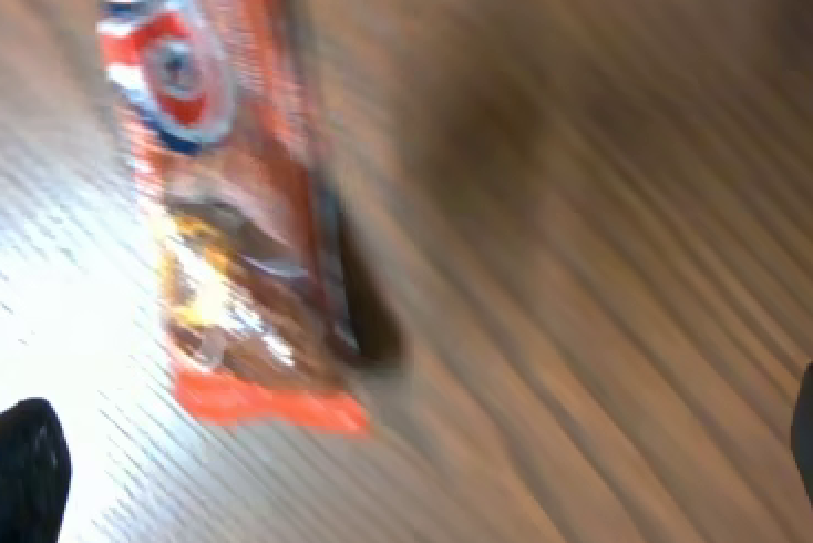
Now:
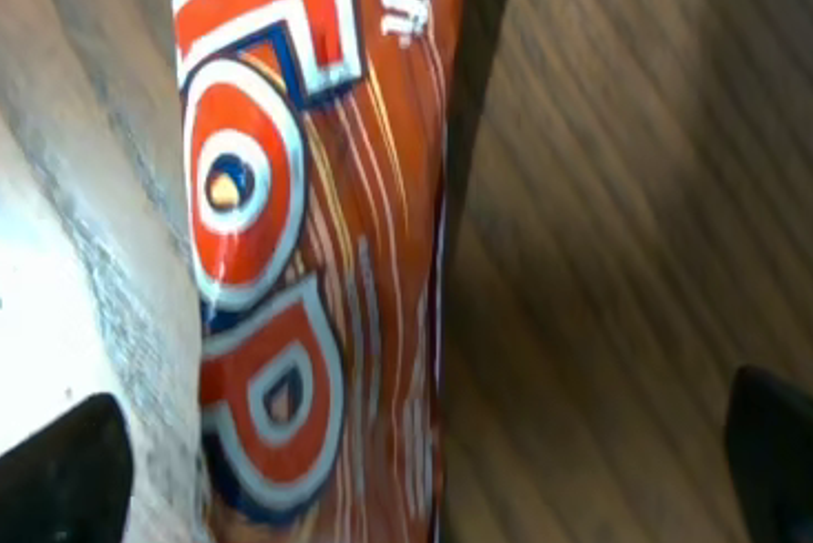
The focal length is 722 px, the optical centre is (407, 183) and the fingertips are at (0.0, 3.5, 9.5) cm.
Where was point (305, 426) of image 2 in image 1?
[197, 91]
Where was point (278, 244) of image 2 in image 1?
out of view
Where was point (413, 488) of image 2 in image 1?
[297, 144]
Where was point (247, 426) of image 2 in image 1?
[154, 83]
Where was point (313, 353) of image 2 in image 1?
[199, 43]
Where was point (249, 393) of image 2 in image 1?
[152, 61]
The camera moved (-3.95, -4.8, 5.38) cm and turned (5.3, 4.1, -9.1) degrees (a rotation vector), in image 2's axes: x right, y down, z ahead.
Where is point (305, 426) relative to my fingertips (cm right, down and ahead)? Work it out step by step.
Match in image 1: (197, 91)
Lens distortion: small
With the camera's turn undone = (197, 91) rotated by (-5.3, -4.1, 9.1) degrees = (155, 120)
Parallax in y = 120 − 426 = -306 px
Pixels from centre = 120 − 183 = -63 px
Depth = (focal length × move down − pixels from centre × move ahead) ÷ parallax = (722 × (-4.8) − (-63) × 5.38) ÷ (-306) = (-3465.6 − (-338.94)) ÷ (-306) = -3126.66 ÷ (-306) = 10.2 cm
Right of the camera = (x − centre x) × depth ÷ focal length = (305 − 407) × 10.2 ÷ 722 = -1.4 cm
Down from the camera = (y − centre y) × depth ÷ focal length = (426 − 183) × 10.2 ÷ 722 = 3.4 cm
From the fingertips = (right, down, depth) − fingertips = (-1.4, 3.4, 10.2) − (0.0, 3.5, 9.5) = (-1.4, -0.1, 0.7) cm
Between the fingers? maybe
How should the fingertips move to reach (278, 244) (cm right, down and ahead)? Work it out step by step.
Match in image 1: out of view, so can't triangulate
Estimated depth ≈ 9.6 cm
Right of the camera = (x − centre x) × depth ÷ focal length = (278 − 407) × 9.6 ÷ 722 = -1.7 cm
Down from the camera = (y − centre y) × depth ÷ focal length = (244 − 183) × 9.6 ÷ 722 = 0.8 cm
From the fingertips = (right, down, depth) − fingertips = (-1.7, 0.8, 9.6) − (0.0, 3.5, 9.5) = (-1.7, -2.7, 0.1) cm
Between the fingers? no
